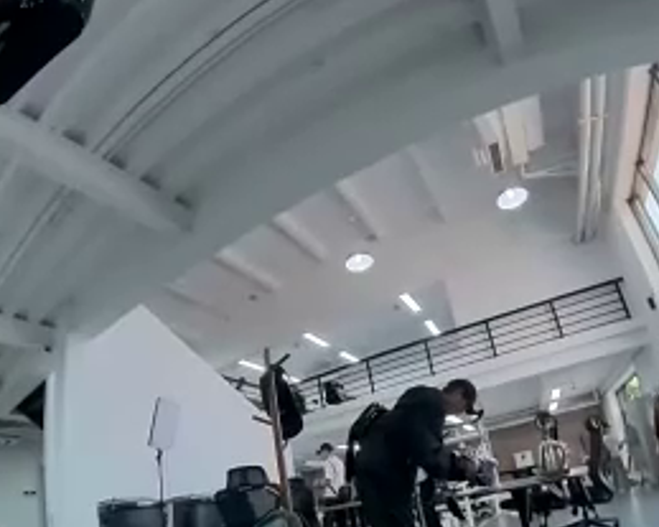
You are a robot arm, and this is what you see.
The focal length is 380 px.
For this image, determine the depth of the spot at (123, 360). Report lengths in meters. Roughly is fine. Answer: 3.4 meters
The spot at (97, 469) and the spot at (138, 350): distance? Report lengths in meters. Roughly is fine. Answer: 1.3 meters
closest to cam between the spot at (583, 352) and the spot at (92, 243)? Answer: the spot at (92, 243)
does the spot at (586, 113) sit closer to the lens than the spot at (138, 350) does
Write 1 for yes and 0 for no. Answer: 0
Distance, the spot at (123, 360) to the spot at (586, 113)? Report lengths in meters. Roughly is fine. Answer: 5.9 meters
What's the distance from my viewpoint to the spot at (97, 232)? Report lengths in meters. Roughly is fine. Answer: 2.4 meters
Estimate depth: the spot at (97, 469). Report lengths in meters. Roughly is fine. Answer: 2.6 meters
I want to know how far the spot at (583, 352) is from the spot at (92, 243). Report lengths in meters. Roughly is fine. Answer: 6.4 meters
